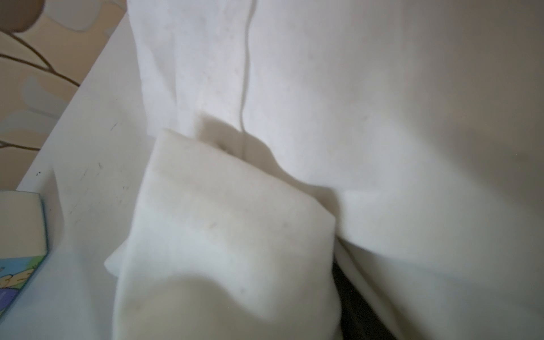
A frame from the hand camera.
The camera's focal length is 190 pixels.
How much is the distance from the spot at 68,112 to the spot at 342,315? [cm] Just about 35.3 centimeters.
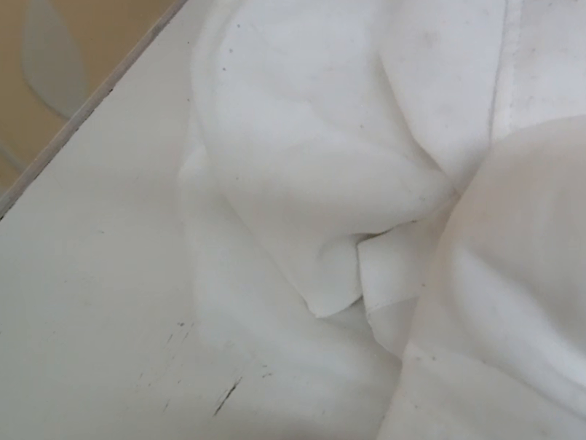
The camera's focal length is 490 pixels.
How much is the distance from the spot at 492,81 to the spot at 333,403? [cm] Just about 10.6 centimeters.
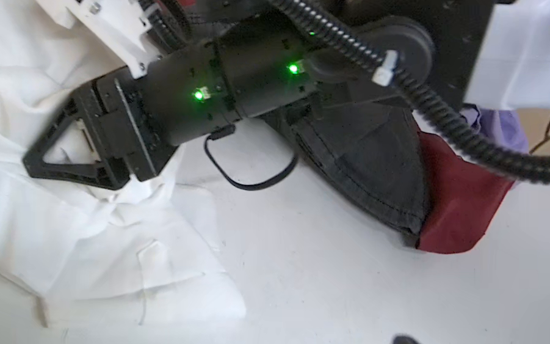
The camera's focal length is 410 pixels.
How much is the distance from the spot at 112,14 to the spot at 478,24? [cm] Just about 16.6 centimeters.
